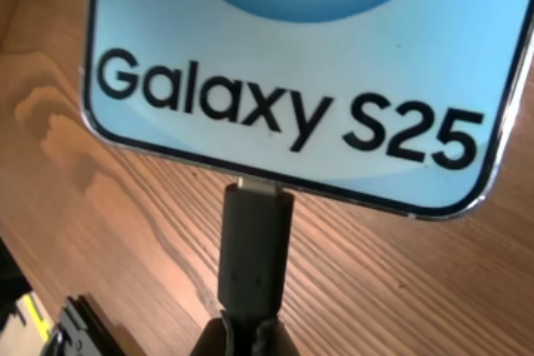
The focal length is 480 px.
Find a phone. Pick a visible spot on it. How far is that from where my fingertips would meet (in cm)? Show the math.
Where the fingertips would meet: pixel (244, 339), depth ~ 9.5 cm
Phone: pixel (315, 24), depth ~ 7.1 cm
Ahead = object depth - fingertip depth = 7.1 - 9.5 = -2.4 cm
Right of the fingertips ~ 1.0 cm
Down from the fingertips ~ -5.5 cm
Straight-line distance = sqrt(ahead**2 + right**2 + down**2) = sqrt((-2.4)**2 + 1.0**2 + (-5.5)**2) = 6.1 cm
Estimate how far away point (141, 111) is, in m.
0.082
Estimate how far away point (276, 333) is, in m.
0.083
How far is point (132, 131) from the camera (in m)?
0.083
